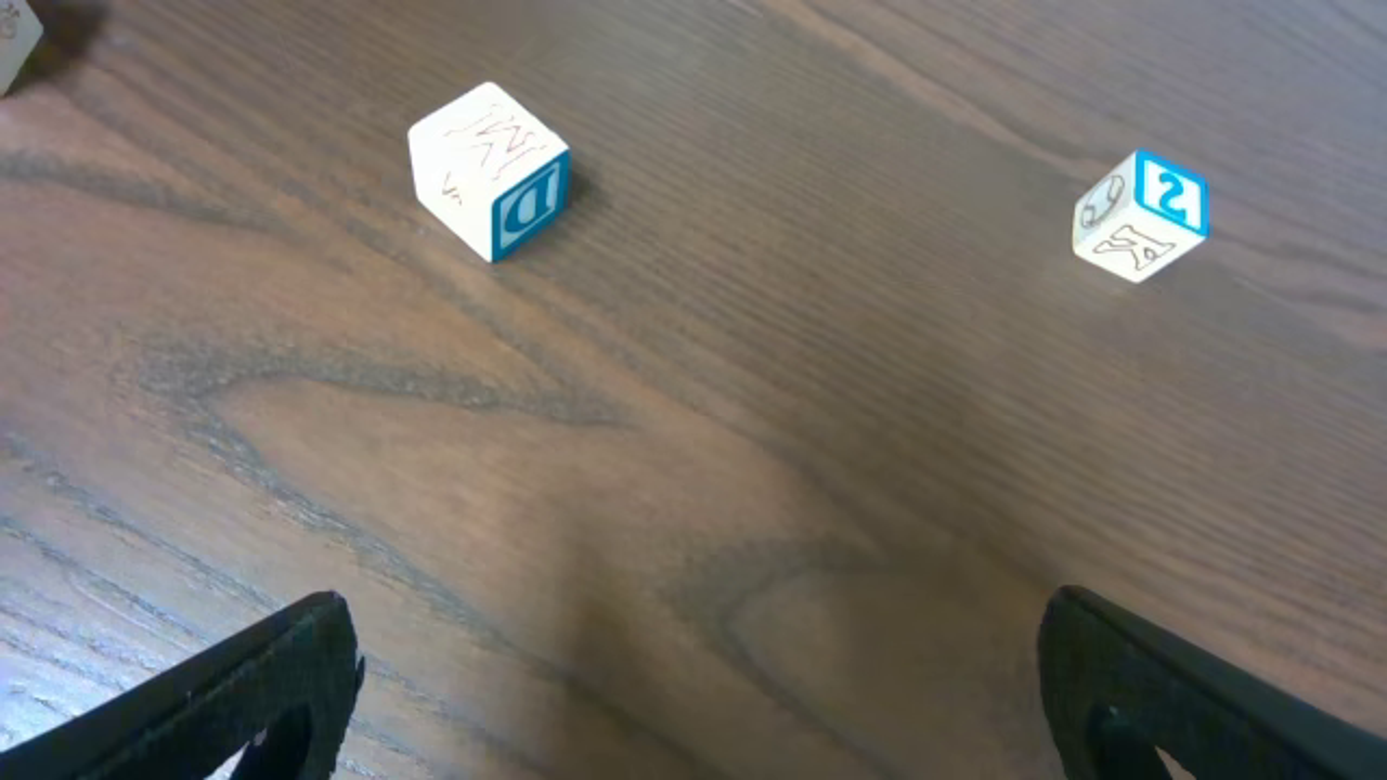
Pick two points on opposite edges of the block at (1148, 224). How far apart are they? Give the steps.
Actual size ≈ 3.7 cm
Edge pixels: (1107, 178), (1176, 256)
Size in the image = √((1176 − 1107)² + (256 − 178)²) = 104 px
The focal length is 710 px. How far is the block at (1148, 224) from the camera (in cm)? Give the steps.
Distance from the camera = focal length × actual size ÷ size in the image = 710 × 3.7 ÷ 104 = 25.3 cm
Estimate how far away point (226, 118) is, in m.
0.20
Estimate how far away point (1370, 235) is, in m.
0.32
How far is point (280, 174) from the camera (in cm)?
19.7
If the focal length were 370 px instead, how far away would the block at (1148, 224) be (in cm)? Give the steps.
Distance from the camera = focal length × actual size ÷ size in the image = 370 × 3.7 ÷ 104 = 13.2 cm
